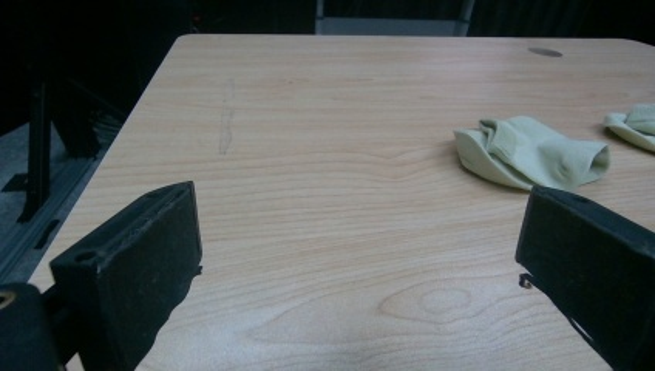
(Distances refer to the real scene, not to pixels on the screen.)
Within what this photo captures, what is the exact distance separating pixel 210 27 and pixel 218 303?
1564mm

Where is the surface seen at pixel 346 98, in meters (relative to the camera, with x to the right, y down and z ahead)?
(0.019, -0.088, 0.338)

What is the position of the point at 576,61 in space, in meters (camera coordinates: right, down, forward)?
(0.373, -0.187, 0.498)

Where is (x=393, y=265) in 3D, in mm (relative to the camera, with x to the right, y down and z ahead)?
(33, 40, 170)

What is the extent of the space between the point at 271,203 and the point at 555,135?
0.749 ft

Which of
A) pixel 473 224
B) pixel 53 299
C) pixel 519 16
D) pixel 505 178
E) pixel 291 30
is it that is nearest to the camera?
pixel 53 299

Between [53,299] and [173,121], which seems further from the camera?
[173,121]

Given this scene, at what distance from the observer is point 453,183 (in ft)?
0.752

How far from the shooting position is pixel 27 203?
100.4cm

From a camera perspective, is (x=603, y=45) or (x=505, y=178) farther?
(x=603, y=45)

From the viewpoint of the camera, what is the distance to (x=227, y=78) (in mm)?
365

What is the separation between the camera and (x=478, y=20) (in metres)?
1.630

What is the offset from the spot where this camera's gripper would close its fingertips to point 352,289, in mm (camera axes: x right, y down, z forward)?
(2, 41, 43)

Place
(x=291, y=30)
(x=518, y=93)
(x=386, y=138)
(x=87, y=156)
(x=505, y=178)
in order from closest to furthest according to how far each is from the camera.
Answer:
(x=505, y=178)
(x=386, y=138)
(x=518, y=93)
(x=87, y=156)
(x=291, y=30)

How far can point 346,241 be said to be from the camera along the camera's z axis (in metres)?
0.181

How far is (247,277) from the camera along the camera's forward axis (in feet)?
0.525

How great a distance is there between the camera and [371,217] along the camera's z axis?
198mm

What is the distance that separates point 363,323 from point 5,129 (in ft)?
4.919

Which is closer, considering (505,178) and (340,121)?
(505,178)

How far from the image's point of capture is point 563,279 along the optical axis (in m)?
0.077

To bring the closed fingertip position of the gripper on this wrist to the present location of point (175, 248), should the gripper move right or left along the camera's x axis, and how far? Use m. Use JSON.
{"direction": "left", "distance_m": 0.044}

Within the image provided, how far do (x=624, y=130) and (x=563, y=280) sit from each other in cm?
30.5

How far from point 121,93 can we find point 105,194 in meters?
1.282

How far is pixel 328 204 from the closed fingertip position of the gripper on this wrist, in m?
0.091

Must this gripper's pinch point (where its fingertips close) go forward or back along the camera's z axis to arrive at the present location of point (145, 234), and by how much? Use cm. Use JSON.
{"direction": "back", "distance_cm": 4.9}

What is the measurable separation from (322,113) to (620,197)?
231 mm

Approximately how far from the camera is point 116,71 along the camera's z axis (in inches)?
47.70
